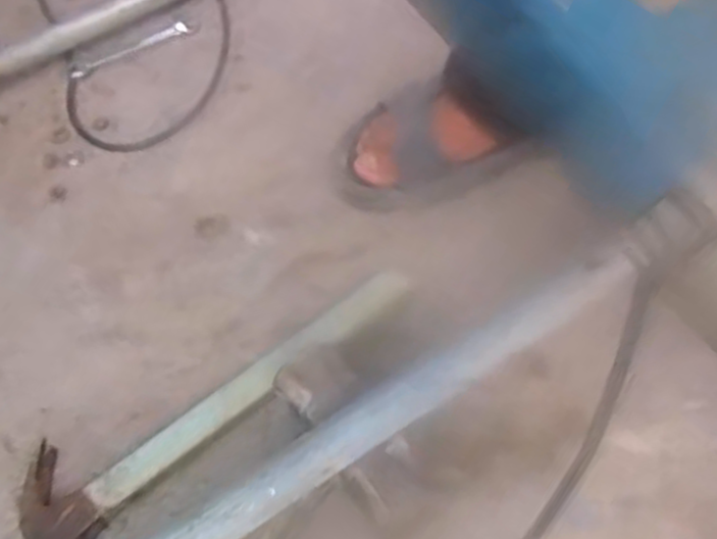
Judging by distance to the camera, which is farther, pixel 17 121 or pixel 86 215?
pixel 17 121

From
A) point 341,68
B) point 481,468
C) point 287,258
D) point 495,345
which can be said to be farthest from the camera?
point 341,68

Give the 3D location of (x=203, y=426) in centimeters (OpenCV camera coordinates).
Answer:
(-11.4, 11.5, 60.9)

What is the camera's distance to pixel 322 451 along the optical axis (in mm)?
514

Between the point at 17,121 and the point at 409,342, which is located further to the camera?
the point at 17,121

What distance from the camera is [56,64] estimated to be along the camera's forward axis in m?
0.894

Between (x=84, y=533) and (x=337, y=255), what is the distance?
291 millimetres

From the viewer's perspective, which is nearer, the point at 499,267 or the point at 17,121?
the point at 499,267

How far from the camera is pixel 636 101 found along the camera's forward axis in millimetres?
202

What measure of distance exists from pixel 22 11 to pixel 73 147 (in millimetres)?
260

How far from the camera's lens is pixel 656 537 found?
54.2cm

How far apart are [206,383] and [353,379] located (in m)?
0.120

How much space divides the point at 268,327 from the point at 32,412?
0.630 ft

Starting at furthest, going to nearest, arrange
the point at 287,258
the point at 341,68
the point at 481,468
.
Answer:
the point at 341,68 > the point at 287,258 > the point at 481,468

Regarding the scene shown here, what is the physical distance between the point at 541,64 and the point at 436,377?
0.350 metres

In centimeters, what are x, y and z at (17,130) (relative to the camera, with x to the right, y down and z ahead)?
(-34.4, -14.1, 84.9)

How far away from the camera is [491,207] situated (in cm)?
70.5

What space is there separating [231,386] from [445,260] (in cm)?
20.1

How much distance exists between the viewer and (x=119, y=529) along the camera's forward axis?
0.589 meters

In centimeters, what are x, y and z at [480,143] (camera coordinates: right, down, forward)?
(10.5, -10.8, 69.5)

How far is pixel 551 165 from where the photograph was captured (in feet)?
2.320

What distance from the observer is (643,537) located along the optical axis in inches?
21.42

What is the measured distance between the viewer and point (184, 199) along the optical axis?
2.524 feet
